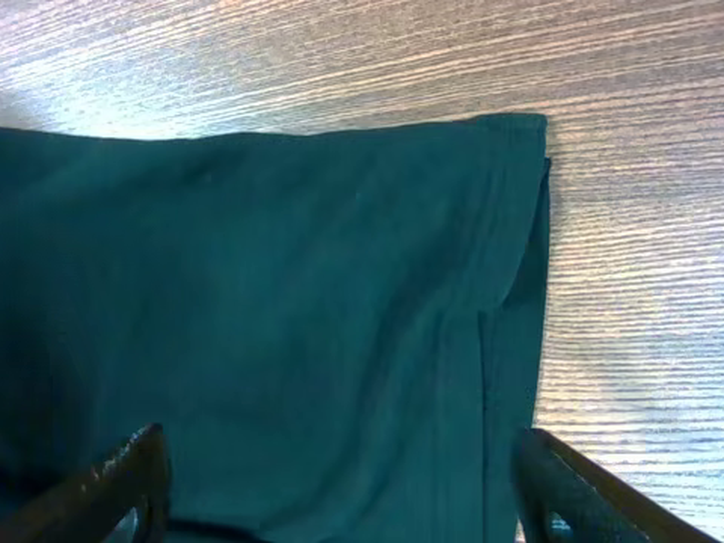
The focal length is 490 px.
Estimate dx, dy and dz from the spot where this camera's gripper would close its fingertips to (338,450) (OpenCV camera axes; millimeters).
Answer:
(-8, 44, 121)

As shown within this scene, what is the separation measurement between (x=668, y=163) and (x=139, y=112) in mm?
229

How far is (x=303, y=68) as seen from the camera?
0.212 metres

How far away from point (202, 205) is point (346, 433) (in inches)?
4.83

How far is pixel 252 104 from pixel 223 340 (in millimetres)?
108

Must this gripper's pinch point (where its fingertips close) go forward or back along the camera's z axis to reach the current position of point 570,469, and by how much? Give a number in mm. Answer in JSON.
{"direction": "back", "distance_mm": 20}

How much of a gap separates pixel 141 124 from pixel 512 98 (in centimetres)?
17.1

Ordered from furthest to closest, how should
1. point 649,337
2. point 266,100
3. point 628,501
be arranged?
point 266,100 > point 649,337 > point 628,501

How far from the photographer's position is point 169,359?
235mm

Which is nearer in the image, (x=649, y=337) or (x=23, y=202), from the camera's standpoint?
(x=649, y=337)

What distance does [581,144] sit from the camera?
185mm

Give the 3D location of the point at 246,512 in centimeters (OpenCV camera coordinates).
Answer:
(-5.5, 11.3, 22.9)

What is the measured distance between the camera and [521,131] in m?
0.189

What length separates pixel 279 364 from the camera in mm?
221

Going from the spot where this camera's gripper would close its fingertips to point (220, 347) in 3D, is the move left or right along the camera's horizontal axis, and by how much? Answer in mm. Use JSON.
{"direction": "left", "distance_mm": 64}

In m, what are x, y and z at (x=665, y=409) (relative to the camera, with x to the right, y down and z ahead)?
(0.112, 0.051, 0.182)

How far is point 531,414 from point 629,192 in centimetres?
9.2

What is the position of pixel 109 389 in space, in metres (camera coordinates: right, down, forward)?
(-0.129, 0.060, 0.245)

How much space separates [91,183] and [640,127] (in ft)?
0.809

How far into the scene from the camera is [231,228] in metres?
0.224

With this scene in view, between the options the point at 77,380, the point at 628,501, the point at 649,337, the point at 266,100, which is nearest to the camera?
the point at 628,501

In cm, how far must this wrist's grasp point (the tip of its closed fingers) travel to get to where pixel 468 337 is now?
11.4

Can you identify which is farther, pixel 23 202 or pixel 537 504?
pixel 23 202

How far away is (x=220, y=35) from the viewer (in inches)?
8.69

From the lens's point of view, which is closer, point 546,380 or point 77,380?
point 546,380

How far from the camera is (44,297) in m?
0.253

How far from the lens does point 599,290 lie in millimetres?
186
